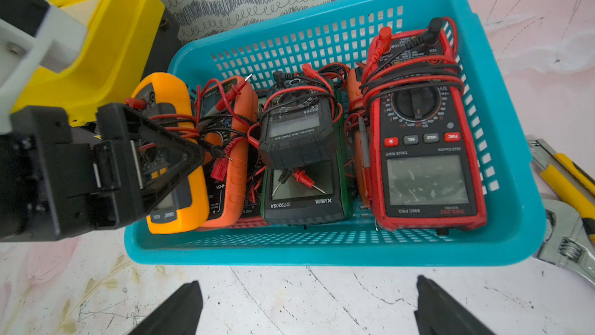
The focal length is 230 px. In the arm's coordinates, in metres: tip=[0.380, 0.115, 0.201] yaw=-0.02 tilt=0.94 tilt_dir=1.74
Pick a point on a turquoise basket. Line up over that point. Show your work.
Turquoise basket: at (334, 246)
Going straight down, the gripper lands at: (347, 287)
Gap right in the picture ≈ 0.001 m
Gap up in the picture ≈ 0.028 m
Picture right, in the arm's axes = (cos(yaw), sin(yaw)) = (cos(-0.02), sin(-0.02)) = (1.000, -0.020)
Picture up, in the arm's axes = (-sin(yaw), cos(yaw)) = (0.020, 1.000)
Move = gap right · picture right + gap up · picture up = 0.001 · (1.000, -0.020) + 0.028 · (0.020, 1.000) = (0.002, 0.028) m
Goal = tip + move = (0.380, 0.115) + (0.002, 0.028) = (0.382, 0.143) m
Length of the move = √(0.002² + 0.028²) = 0.028 m
Lined up before the move (within 0.02 m)? 0.028 ≥ 0.02, so no
